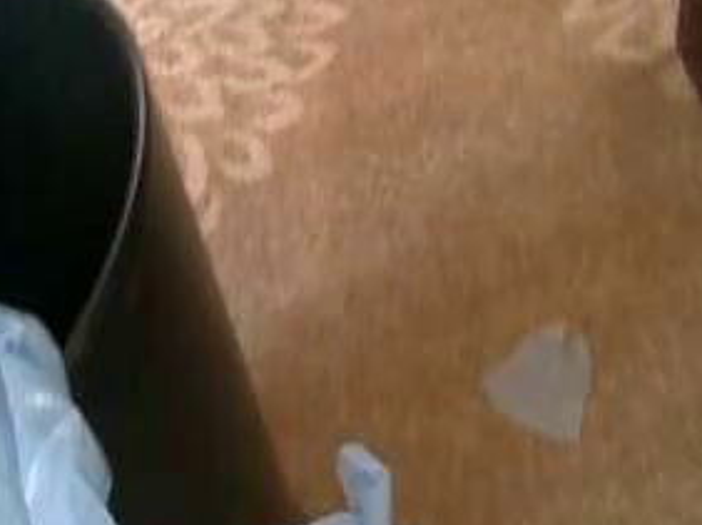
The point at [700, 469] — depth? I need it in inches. 16.7 inches
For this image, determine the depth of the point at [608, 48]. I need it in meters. 0.593 meters
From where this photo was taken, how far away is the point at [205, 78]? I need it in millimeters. 664 millimeters
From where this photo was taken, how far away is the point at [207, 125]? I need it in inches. 25.0 inches
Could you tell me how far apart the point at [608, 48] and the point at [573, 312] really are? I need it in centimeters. 18.2 centimeters
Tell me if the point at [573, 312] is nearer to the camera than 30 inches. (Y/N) Y
